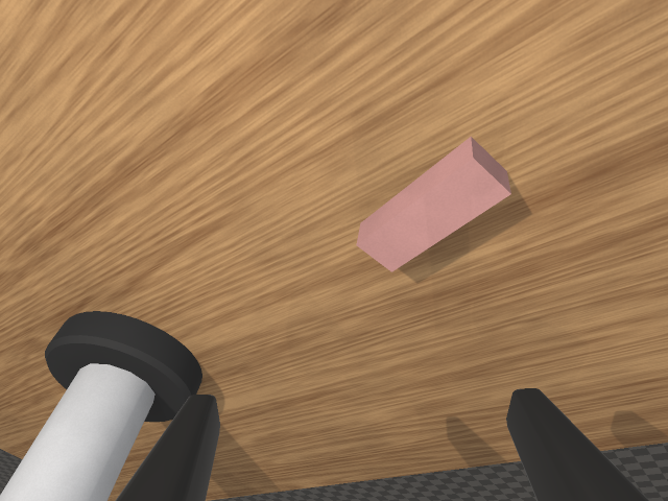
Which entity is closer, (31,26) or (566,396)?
(31,26)

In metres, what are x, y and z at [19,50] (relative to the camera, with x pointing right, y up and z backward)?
(-0.110, 0.069, -0.162)

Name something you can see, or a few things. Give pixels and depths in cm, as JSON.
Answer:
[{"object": "block", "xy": [434, 206], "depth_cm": 16.2}]

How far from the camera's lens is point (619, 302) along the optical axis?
197mm

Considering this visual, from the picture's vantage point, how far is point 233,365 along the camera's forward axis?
0.919 feet

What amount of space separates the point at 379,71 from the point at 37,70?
0.122m

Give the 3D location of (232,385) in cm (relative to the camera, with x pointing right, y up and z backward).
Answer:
(-6.4, -8.5, -29.6)

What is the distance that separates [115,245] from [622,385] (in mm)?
256

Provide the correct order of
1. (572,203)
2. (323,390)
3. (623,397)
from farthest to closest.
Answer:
(323,390) > (623,397) > (572,203)

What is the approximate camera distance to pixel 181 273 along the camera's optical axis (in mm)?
230

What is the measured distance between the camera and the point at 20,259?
9.57 inches

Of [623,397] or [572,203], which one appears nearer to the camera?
[572,203]

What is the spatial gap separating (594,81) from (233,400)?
267 mm

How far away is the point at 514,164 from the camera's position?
6.37 inches

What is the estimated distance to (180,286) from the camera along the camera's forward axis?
0.777 ft

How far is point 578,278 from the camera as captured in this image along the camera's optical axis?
7.54 inches

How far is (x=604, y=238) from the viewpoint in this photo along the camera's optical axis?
6.95 inches

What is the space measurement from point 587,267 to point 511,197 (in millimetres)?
47
